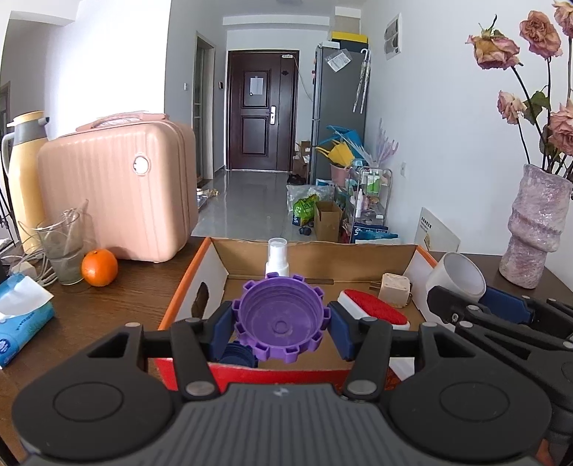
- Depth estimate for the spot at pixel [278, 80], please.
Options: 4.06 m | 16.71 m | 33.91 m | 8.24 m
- 4.06 m
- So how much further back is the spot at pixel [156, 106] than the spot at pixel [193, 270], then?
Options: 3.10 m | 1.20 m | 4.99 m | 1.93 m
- 1.93 m
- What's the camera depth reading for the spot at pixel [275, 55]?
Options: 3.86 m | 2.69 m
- 3.86 m
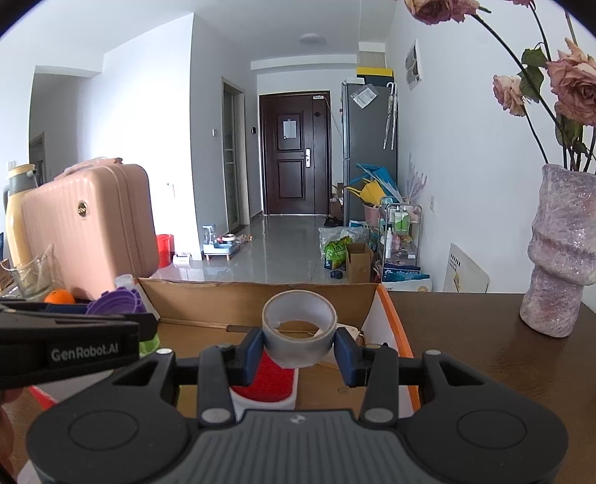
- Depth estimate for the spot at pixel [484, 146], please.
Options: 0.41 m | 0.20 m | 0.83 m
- 0.83 m
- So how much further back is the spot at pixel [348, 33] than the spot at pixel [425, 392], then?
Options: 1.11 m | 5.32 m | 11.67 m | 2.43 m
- 2.43 m
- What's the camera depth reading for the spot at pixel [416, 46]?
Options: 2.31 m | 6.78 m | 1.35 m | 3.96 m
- 1.35 m
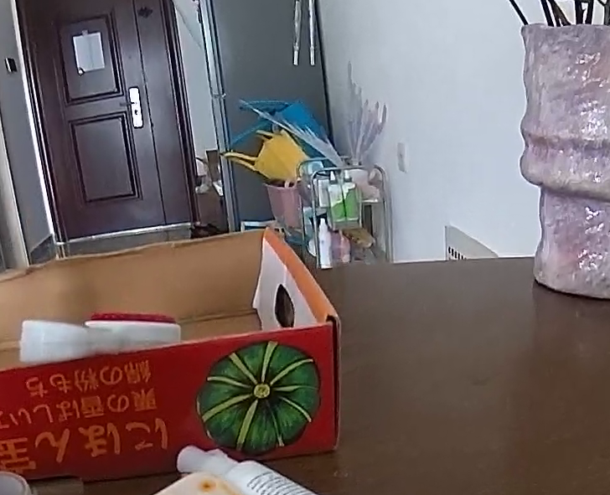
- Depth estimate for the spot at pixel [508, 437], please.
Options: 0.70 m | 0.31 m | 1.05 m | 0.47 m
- 0.31 m
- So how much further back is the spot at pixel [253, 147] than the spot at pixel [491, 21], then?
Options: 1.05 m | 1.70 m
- 1.70 m
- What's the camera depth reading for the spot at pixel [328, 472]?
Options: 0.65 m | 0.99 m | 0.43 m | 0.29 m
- 0.29 m
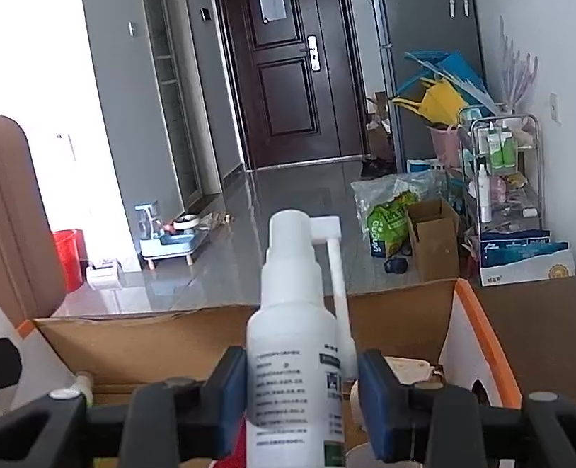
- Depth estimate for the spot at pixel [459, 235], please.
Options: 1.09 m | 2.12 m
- 2.12 m
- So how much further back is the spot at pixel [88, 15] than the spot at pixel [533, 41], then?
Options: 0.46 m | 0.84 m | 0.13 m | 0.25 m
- 0.84 m
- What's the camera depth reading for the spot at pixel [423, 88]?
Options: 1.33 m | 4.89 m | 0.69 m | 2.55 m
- 2.55 m
